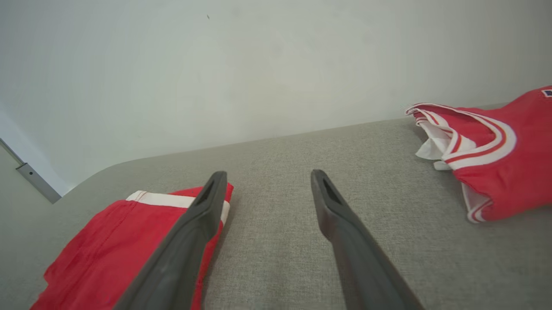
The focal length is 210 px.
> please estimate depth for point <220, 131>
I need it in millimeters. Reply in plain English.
The distance from the camera to point <220, 131> is 564 millimeters.
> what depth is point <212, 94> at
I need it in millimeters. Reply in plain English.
The camera sees point <212, 94> at a depth of 512 millimeters.
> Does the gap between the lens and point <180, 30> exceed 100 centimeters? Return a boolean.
False
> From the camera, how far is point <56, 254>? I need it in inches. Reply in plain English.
The distance between the lens and point <56, 254> is 9.1 inches.
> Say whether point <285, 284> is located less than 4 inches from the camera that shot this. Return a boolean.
False
